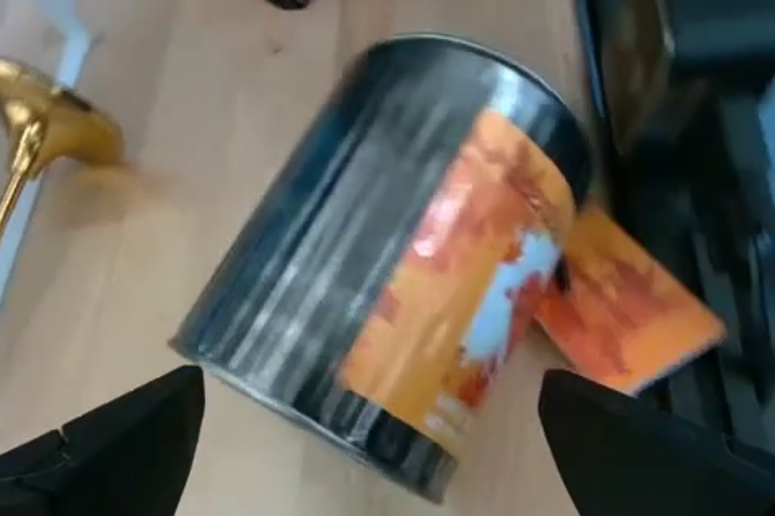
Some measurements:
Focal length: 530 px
[INFO] the tin at pixel <425, 285> depth (cm): 10.8
[INFO] the tin at pixel <425, 285> alignment move from the tool axis (cm; use signs: + is right and up): [1.1, 2.1]
